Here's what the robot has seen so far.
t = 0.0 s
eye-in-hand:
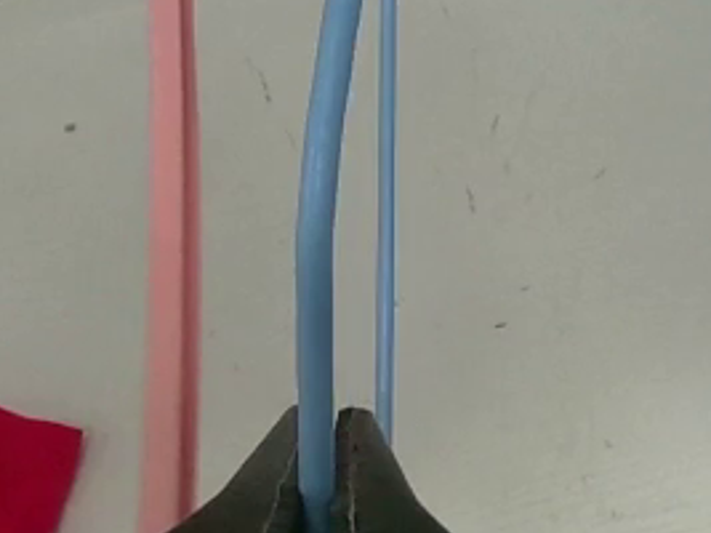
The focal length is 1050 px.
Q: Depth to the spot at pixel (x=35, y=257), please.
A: 552 millimeters
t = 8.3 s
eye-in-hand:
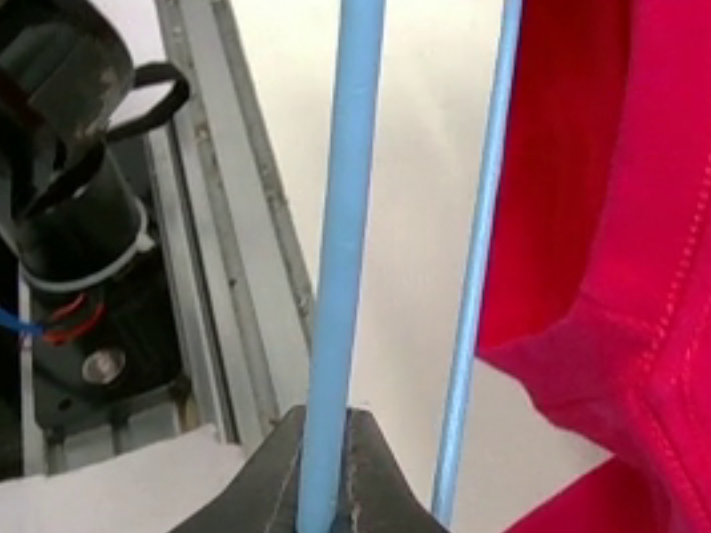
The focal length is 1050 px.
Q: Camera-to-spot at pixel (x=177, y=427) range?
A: 443 millimeters
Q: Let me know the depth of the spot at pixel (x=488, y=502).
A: 381 millimeters
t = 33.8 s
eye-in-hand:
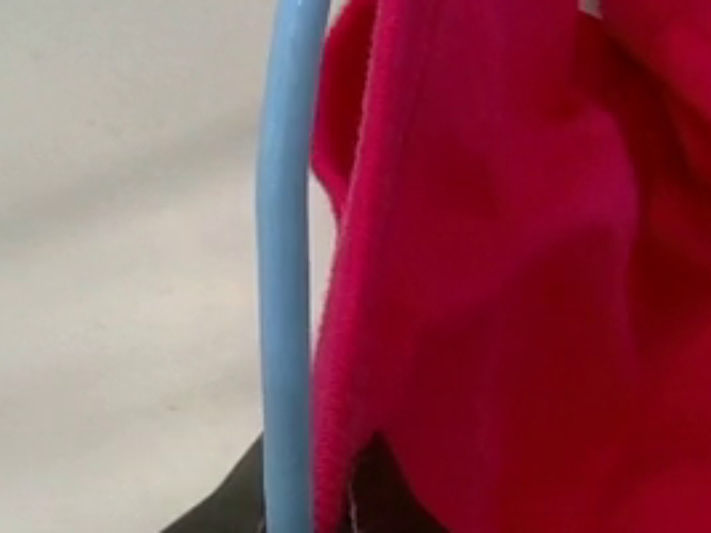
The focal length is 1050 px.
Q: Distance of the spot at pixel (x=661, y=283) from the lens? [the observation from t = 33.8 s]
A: 385 millimeters
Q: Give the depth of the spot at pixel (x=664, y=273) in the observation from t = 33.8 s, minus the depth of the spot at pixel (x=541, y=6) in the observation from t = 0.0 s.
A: -176 millimeters
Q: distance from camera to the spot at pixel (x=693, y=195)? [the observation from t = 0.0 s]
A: 496 millimeters
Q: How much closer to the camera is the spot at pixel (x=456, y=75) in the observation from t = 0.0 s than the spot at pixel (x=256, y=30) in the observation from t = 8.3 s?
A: 94 millimeters
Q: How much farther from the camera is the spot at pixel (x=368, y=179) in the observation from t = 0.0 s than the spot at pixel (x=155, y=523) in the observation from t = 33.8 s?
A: 75 millimeters
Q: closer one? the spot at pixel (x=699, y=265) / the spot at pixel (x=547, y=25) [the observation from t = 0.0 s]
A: the spot at pixel (x=699, y=265)
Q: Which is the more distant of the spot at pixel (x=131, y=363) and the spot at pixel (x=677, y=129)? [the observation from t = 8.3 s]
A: the spot at pixel (x=131, y=363)
